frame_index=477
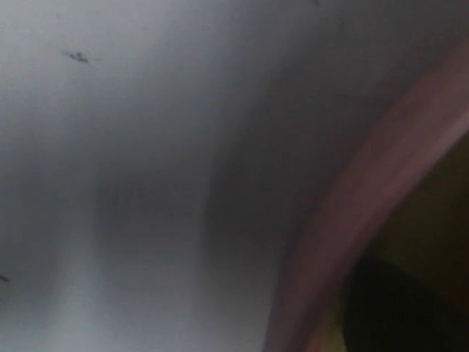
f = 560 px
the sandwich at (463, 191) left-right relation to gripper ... right
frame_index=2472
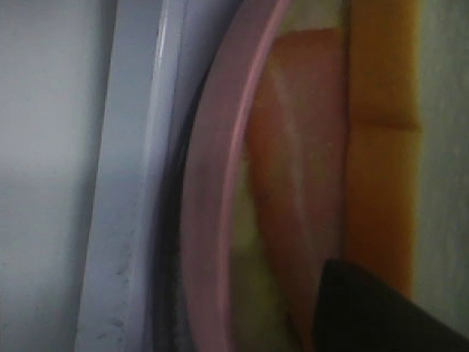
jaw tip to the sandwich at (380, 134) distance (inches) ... 3
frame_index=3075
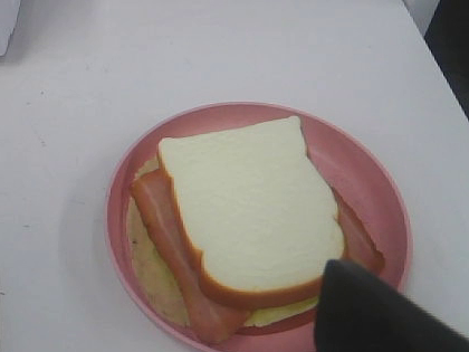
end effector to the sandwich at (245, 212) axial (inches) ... 9
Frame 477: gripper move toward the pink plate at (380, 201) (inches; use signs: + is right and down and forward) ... 2, -1, 0
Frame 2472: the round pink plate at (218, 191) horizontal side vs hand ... right
